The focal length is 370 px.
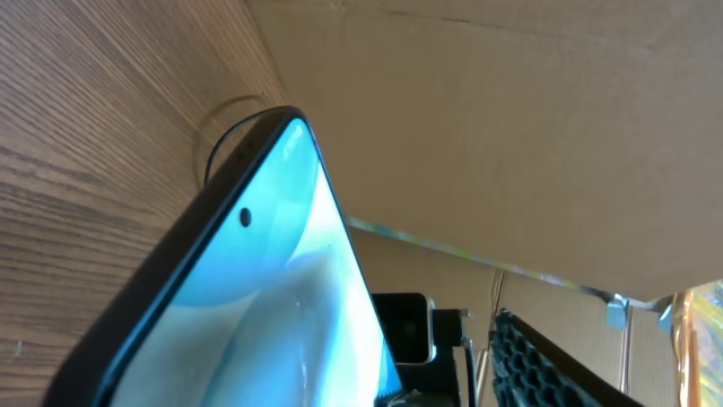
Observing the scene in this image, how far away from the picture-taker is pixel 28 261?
26.4 centimetres

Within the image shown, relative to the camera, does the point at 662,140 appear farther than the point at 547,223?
No

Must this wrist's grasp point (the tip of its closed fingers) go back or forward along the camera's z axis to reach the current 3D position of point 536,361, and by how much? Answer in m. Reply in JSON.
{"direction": "back", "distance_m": 0.026}

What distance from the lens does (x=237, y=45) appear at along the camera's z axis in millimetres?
429

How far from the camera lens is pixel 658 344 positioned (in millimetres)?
917

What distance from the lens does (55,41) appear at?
0.248 metres

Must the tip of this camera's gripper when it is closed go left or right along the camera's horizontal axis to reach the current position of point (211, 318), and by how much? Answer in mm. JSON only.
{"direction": "left", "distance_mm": 22}

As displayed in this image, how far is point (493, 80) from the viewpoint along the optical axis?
0.418 meters

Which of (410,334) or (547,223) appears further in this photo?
(547,223)

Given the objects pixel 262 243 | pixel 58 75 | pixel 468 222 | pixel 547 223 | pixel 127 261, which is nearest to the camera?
pixel 262 243

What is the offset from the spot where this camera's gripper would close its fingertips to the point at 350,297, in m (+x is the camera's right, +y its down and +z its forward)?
(-0.003, -0.006, 0.012)

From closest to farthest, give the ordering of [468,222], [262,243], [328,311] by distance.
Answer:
[262,243]
[328,311]
[468,222]

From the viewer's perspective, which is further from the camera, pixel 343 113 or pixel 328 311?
pixel 343 113

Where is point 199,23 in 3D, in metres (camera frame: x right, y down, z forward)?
(-0.163, -0.181, 0.365)

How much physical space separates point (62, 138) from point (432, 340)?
296mm

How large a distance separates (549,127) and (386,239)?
666 mm

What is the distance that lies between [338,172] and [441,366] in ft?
1.938

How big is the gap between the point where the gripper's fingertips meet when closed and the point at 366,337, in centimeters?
2.8

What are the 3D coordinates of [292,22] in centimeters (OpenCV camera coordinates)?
(-8.3, -21.4, 42.9)

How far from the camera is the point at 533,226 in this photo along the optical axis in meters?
0.729

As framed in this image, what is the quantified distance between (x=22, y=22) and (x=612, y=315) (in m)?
1.200

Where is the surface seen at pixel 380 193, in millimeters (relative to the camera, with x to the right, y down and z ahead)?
(39, -23, 816)

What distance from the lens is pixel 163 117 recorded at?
34.9 cm

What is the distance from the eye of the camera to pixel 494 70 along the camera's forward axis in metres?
0.404

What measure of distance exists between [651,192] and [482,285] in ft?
1.791

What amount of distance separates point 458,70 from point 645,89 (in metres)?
0.187

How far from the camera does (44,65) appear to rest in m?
0.245
